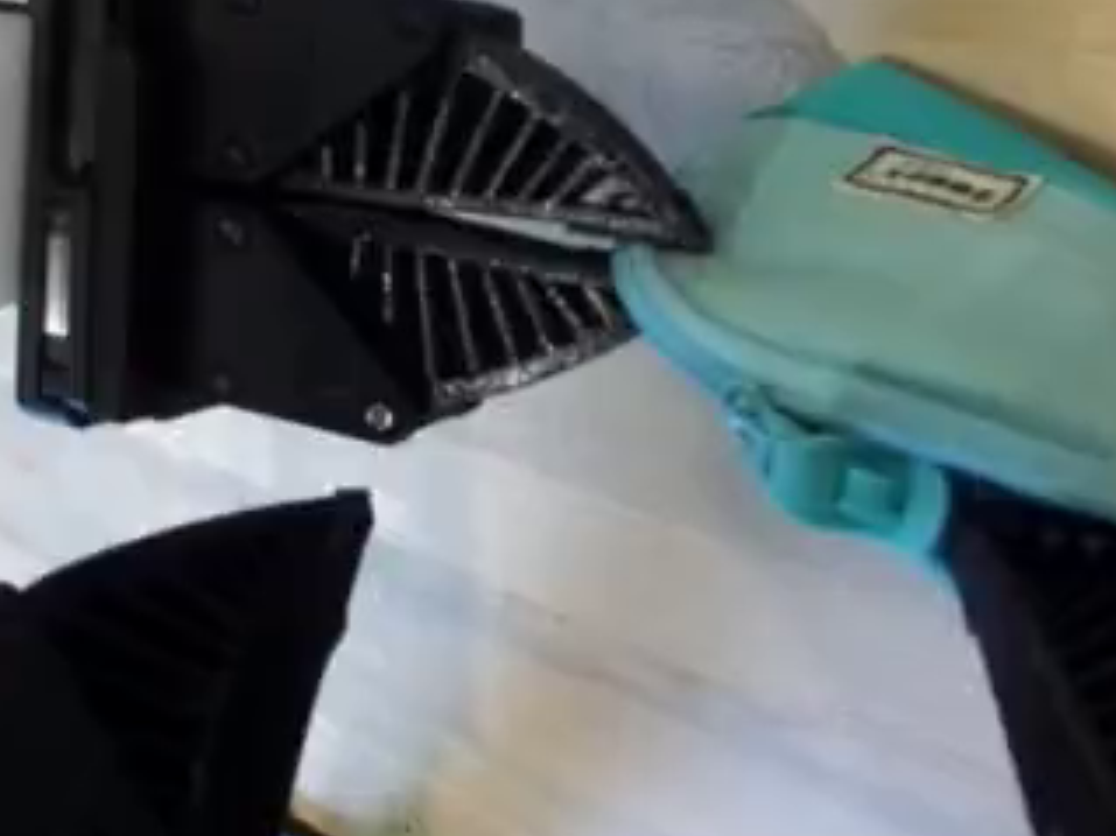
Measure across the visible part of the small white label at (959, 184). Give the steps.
True size ≈ 3.2 cm
Opposite edges: (858, 163), (1022, 198)
Size in the image = √((1022 − 858)² + (198 − 163)²) = 168 px
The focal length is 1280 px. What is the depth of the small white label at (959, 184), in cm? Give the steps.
Depth = focal length × true size ÷ size in the image = 1280 × 3.2 ÷ 168 = 24.4 cm
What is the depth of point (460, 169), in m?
0.244
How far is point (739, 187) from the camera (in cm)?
25.7
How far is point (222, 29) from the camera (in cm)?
24.2
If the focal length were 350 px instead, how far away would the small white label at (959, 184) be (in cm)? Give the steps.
Depth = focal length × true size ÷ size in the image = 350 × 3.2 ÷ 168 = 6.7 cm
